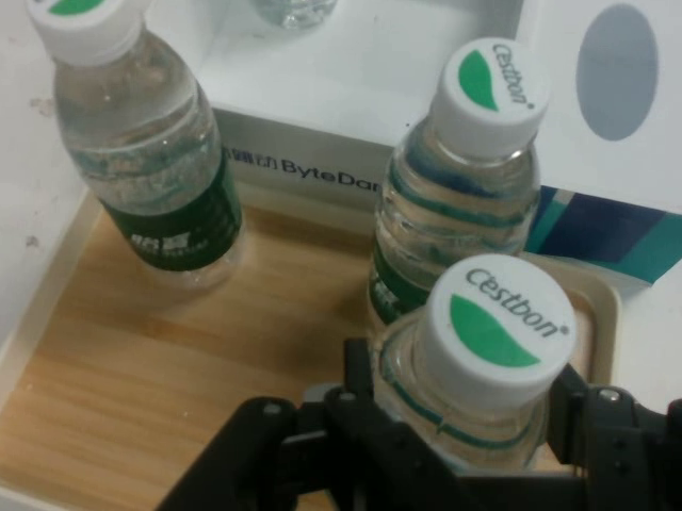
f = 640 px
closer to camera (the surface at [143, 26] vs the tray at [129, 373]): the surface at [143, 26]
measured depth of the surface at [32, 210]: 38.8 centimetres
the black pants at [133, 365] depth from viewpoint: black pants not visible
the surface at [344, 269] distance from the surface at [119, 398]: 13.7 centimetres
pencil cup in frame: false
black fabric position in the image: no black fabric in view
